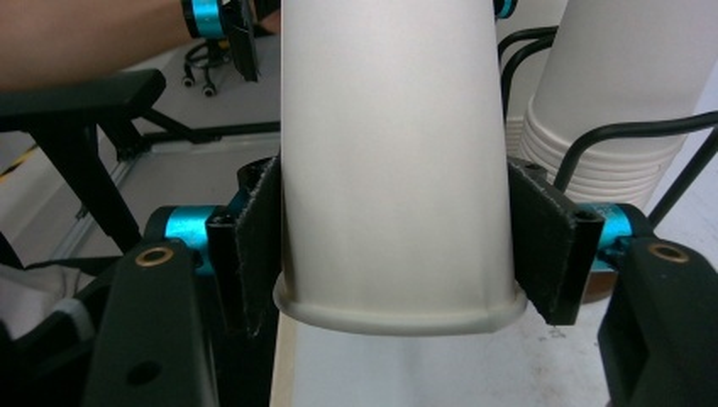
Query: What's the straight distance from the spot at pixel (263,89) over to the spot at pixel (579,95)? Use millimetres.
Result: My estimate is 1980 mm.
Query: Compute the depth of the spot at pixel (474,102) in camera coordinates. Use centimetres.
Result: It's 8.3 cm away.
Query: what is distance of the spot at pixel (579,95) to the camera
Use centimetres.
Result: Roughly 16.6 cm.
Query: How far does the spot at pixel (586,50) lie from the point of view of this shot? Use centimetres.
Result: The spot at pixel (586,50) sits about 15.6 cm away.
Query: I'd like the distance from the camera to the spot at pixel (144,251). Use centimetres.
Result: The spot at pixel (144,251) sits about 6.9 cm away.
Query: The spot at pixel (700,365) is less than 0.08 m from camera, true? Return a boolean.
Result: true
